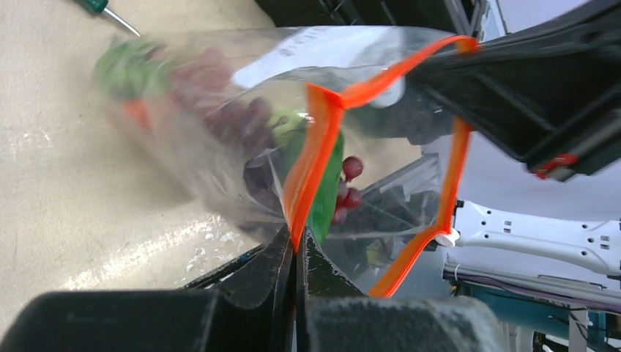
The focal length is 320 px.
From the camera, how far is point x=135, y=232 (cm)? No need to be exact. 30 cm, roughly.
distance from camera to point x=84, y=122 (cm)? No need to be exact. 27 cm from the camera.
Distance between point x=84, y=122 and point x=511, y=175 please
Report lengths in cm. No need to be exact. Around 75 cm.
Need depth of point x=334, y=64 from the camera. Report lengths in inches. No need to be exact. Somewhere near 6 in.
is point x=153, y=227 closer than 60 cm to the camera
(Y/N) Y
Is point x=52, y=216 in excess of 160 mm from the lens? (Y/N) Y
